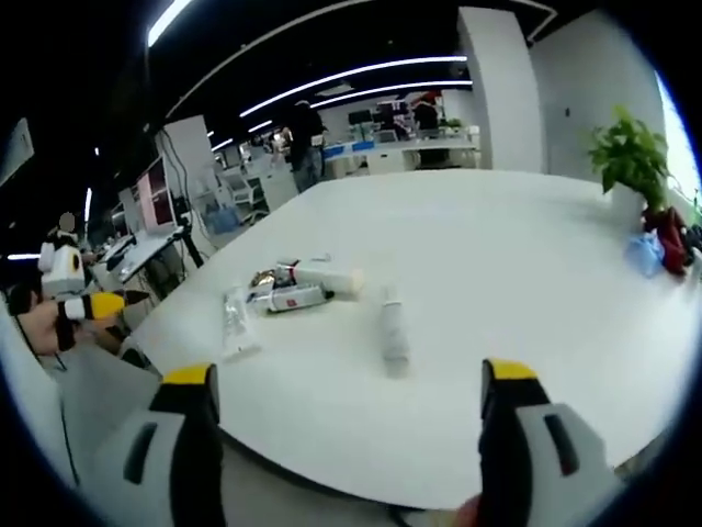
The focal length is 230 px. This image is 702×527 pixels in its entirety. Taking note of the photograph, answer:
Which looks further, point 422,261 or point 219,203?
point 219,203

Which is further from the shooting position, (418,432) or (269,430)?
(269,430)

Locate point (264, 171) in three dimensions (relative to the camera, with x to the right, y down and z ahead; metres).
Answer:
(-1.167, -1.267, 2.877)

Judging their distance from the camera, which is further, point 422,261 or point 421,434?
point 422,261

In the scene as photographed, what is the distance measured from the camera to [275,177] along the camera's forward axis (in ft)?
9.078

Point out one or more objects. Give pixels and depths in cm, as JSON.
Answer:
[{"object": "flat packet", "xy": [238, 318], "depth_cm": 32.5}, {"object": "lone tube", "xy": [393, 335], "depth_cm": 24.2}]

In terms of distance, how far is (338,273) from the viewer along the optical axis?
0.357 metres

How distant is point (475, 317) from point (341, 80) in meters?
6.164

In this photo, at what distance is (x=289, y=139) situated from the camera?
7.094ft

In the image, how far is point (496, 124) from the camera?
5.702 ft

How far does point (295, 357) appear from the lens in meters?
0.273

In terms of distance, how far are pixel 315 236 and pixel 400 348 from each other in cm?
42.1

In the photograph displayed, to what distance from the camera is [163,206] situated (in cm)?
53.2

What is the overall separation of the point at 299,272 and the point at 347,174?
3.911m

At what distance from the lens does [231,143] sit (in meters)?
4.299

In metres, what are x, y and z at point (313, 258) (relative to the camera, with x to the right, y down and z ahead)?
(-0.076, -0.009, 0.488)

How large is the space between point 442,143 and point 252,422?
9.165ft

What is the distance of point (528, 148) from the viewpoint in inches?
68.11
